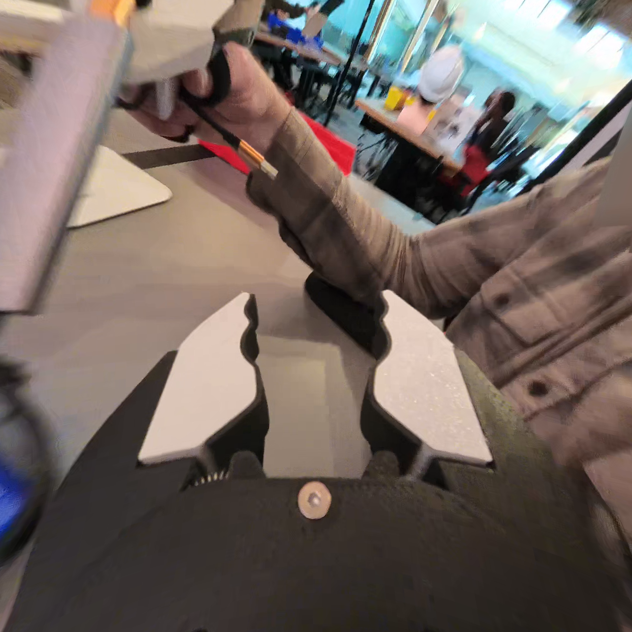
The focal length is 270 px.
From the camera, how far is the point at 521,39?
14.350 feet

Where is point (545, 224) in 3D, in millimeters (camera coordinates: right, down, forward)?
(237, -94, 274)

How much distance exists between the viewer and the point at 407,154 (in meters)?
1.699

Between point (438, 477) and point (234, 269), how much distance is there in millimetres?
360

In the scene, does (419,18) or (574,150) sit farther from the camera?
(419,18)

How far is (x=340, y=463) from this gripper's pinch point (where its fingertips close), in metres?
0.201

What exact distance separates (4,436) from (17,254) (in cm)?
19.6

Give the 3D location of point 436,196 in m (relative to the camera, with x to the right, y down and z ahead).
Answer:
(1.086, -1.075, 2.388)

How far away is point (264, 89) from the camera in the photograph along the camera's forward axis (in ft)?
0.722

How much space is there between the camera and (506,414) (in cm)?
6.8

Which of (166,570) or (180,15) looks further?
(180,15)

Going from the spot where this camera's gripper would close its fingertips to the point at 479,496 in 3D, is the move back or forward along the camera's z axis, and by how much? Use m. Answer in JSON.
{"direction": "back", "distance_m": 0.090}

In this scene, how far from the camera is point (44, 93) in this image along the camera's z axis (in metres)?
0.088

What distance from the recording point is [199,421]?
67 mm

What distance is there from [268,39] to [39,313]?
2.917 metres

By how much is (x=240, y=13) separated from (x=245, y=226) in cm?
31.0

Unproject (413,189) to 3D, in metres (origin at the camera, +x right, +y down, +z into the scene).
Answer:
(0.965, -1.248, 2.622)

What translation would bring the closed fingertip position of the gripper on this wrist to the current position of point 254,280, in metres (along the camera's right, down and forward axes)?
(-0.088, -0.039, 0.233)

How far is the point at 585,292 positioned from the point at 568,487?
153 millimetres

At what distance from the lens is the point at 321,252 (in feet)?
1.067

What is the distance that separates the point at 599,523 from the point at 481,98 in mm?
6525

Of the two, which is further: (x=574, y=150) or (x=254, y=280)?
(x=574, y=150)

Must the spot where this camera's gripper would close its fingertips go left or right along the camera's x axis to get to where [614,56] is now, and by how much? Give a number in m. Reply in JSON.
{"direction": "right", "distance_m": 4.586}

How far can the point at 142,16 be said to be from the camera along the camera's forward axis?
0.349 ft

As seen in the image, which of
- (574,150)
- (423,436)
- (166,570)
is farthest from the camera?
(574,150)

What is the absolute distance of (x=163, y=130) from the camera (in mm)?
209

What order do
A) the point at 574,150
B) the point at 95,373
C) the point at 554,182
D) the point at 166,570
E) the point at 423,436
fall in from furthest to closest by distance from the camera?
the point at 574,150
the point at 554,182
the point at 95,373
the point at 423,436
the point at 166,570
